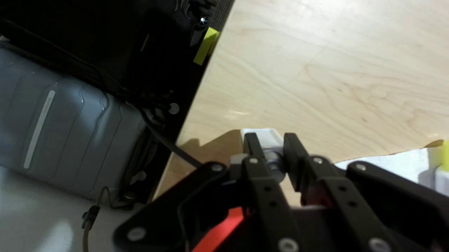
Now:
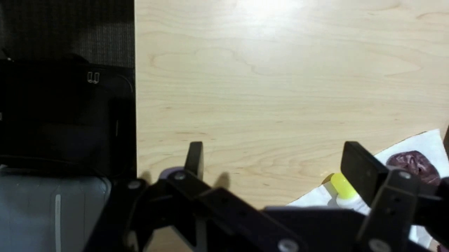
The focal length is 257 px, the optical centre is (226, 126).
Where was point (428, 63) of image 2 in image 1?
out of view
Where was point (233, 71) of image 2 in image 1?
out of view
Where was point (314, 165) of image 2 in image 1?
[427, 120]
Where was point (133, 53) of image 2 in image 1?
out of view
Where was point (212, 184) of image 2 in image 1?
[303, 91]
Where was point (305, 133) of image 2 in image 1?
[437, 75]
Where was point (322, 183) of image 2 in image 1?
[426, 147]
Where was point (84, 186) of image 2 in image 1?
[84, 93]
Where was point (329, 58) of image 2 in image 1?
out of view
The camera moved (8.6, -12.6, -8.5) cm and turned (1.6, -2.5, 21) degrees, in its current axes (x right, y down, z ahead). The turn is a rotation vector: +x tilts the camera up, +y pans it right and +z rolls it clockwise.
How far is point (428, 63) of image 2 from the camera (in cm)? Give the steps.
In image 1: out of view, so can't triangulate
Estimated depth ≈ 34.3 cm
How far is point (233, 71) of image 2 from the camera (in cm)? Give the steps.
In image 1: out of view, so can't triangulate
Estimated depth ≈ 30.8 cm
